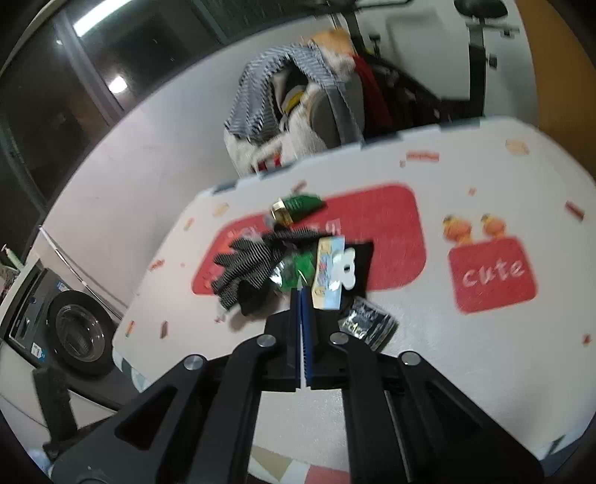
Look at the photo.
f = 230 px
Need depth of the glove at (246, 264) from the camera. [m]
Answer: ~0.279 metres
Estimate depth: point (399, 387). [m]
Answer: ~0.060 metres
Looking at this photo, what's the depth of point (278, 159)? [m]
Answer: ~0.783 metres
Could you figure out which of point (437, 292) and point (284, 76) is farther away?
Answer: point (284, 76)
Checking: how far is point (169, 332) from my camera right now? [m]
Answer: ~0.326 metres
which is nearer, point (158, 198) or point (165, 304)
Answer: point (165, 304)
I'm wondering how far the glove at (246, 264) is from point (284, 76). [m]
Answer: ~0.703 metres
